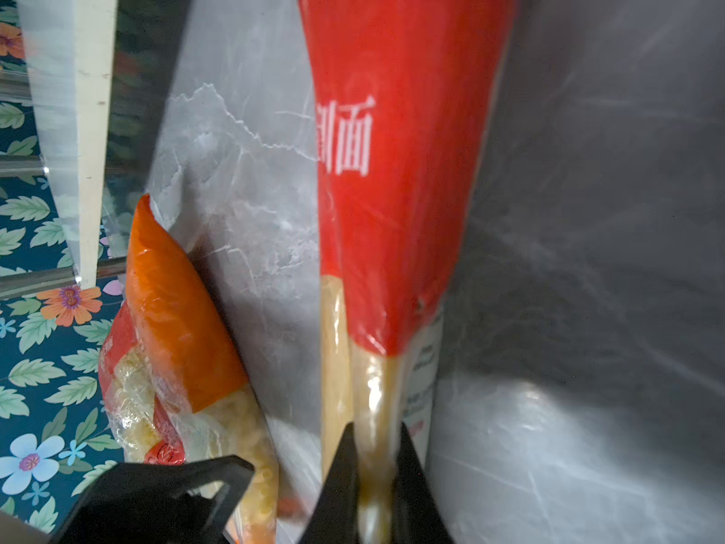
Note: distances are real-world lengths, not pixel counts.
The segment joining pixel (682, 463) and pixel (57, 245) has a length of 88 centimeters.
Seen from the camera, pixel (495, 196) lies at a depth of 9 centimeters.
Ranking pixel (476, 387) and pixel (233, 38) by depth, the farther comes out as pixel (233, 38).
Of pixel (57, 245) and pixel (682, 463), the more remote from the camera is pixel (57, 245).
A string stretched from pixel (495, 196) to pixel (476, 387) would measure 7 centimeters.
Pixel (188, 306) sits 24 centimeters from the camera.
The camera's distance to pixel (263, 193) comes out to 18 centimeters.
